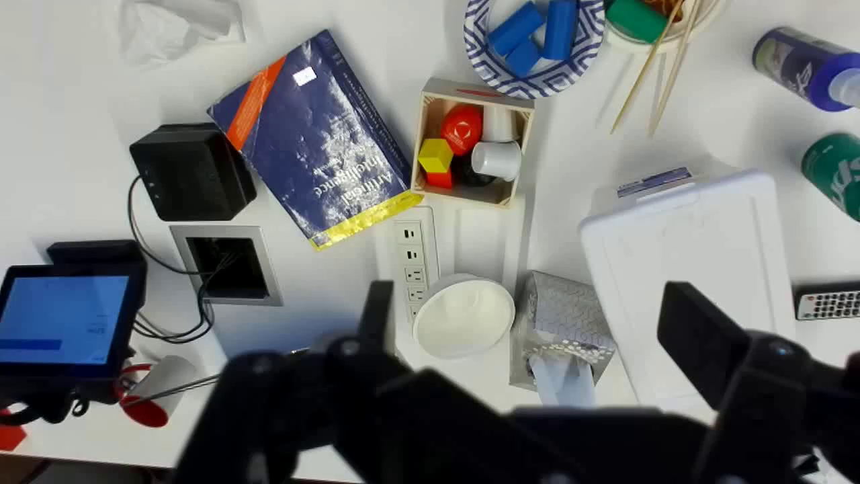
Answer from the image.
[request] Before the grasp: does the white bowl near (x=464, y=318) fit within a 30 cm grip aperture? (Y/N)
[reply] Y
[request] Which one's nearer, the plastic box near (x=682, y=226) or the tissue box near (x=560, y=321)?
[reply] the plastic box
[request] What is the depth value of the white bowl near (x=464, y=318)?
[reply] 80.9 cm
